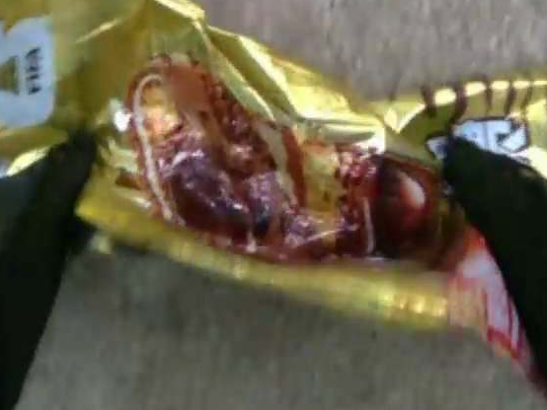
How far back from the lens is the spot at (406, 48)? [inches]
Depth: 4.9 inches.
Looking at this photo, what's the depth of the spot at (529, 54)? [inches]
Roughly 4.9 inches.
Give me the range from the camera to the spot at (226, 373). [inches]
Roughly 4.9 inches.
